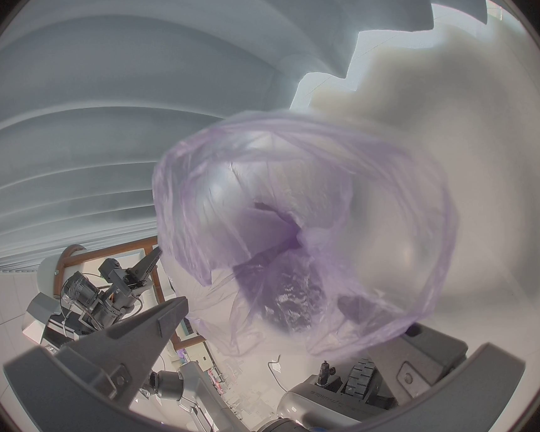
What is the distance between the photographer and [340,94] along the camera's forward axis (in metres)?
0.305

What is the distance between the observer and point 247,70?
0.856 feet

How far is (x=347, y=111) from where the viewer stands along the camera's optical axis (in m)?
0.306

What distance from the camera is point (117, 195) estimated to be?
0.490 meters

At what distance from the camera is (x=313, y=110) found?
0.359m

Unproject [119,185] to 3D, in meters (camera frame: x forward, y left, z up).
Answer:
(0.402, 0.482, 0.103)

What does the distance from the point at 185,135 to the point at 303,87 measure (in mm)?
333

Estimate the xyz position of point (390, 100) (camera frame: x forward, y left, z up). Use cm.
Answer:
(23.9, -24.2, 23.1)

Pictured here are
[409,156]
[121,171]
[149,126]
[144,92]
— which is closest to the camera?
[144,92]

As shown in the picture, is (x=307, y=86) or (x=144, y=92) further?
(x=307, y=86)

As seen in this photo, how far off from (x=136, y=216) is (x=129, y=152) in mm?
526

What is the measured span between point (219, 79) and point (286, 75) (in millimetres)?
169

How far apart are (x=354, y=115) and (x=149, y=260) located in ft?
1.667

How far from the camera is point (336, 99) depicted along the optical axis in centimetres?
31.4

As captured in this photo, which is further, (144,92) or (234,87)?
(234,87)

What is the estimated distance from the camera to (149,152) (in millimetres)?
337

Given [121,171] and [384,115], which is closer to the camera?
[384,115]

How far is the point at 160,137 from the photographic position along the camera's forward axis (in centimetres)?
33.5

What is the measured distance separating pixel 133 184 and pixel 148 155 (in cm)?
17.8

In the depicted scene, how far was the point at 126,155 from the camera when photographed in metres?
0.300

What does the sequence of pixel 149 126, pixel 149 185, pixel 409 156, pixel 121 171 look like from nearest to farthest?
pixel 409 156
pixel 149 126
pixel 121 171
pixel 149 185

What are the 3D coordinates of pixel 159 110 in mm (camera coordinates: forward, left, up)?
(300, 260, 253)

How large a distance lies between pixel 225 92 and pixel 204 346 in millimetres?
3498
